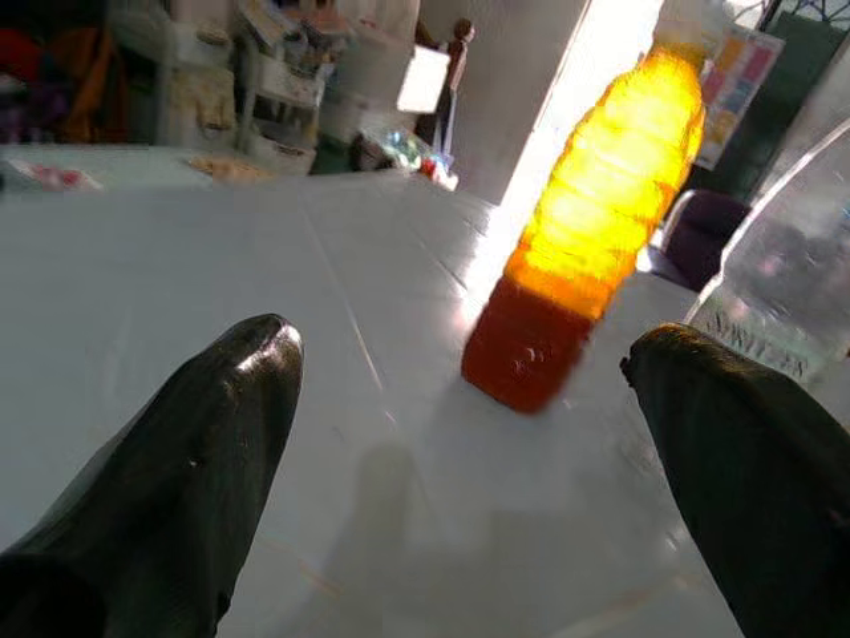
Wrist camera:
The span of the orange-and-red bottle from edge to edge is 5.3cm.
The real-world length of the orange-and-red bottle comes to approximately 18.3cm.
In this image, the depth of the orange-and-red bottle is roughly 24.9cm.
